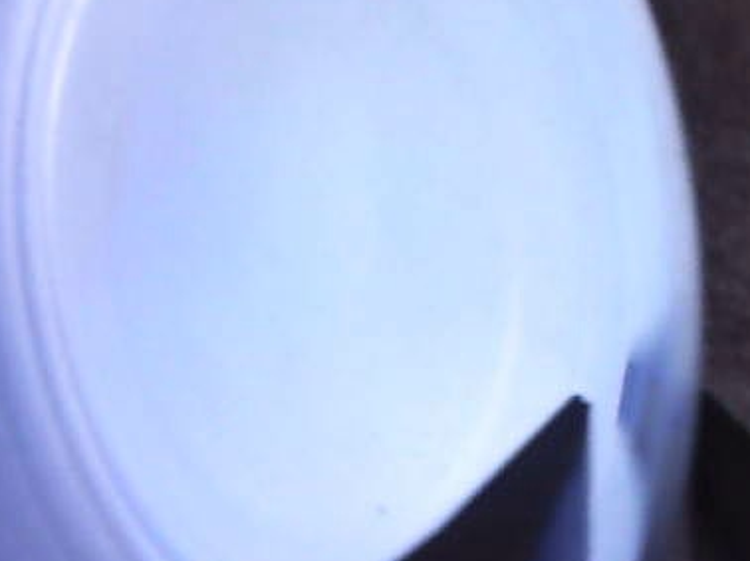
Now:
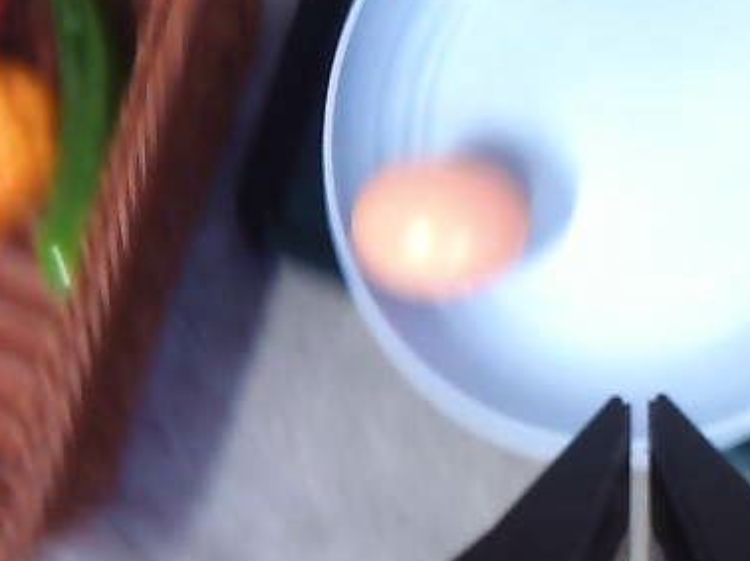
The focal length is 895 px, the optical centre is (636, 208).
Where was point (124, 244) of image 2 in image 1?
out of view
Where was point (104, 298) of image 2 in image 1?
out of view
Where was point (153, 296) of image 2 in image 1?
out of view
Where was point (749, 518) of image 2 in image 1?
on the gripper
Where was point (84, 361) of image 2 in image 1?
out of view
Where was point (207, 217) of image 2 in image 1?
out of view
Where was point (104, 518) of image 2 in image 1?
out of view
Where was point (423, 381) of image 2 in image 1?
out of view
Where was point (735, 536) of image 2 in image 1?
on the gripper
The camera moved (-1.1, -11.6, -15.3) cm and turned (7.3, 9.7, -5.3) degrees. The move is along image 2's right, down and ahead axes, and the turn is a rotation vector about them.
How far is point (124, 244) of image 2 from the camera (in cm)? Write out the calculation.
Same point in image 1: out of view, so can't triangulate
Depth ≈ 28.6 cm
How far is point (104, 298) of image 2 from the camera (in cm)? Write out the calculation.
Same point in image 1: out of view, so can't triangulate
Depth ≈ 28.5 cm
